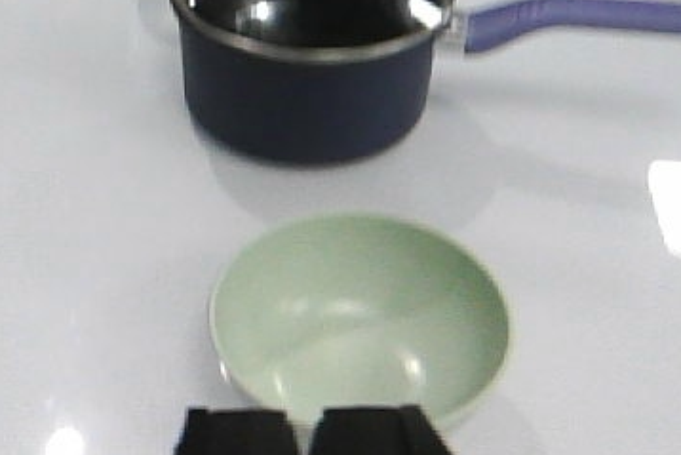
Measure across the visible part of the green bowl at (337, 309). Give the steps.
Actual size: about 13.3 cm
Opposite edges: (210, 320), (506, 320)
Size in the image = 506 - 210 = 296 px
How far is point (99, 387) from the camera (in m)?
0.451
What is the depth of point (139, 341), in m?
0.472
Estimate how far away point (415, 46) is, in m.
0.530
